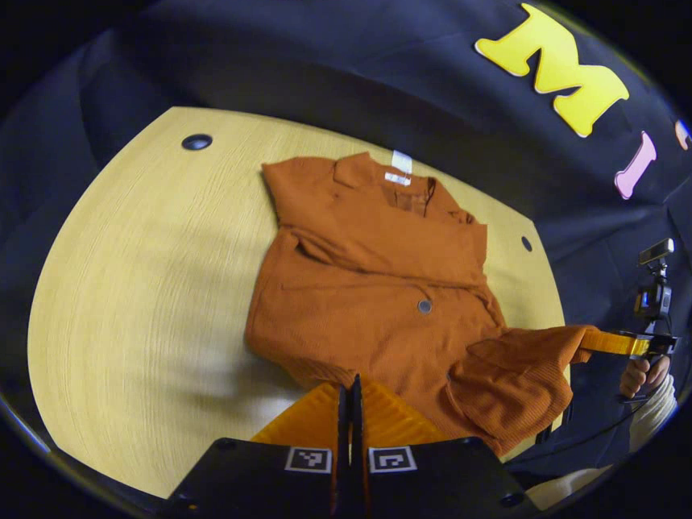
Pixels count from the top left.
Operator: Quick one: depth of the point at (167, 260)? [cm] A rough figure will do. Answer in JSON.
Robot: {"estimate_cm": 26}
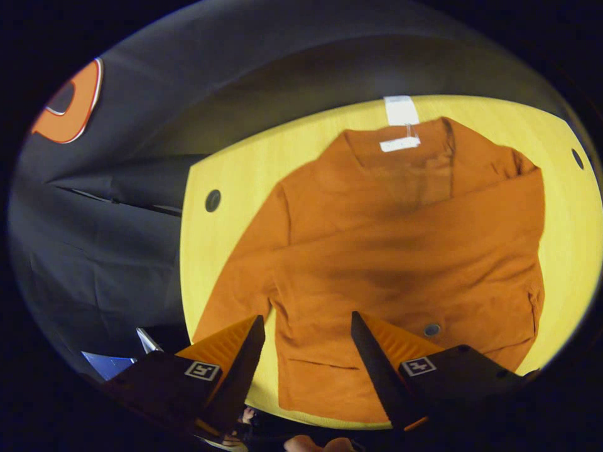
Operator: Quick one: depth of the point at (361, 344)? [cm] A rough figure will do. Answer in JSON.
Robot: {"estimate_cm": 11}
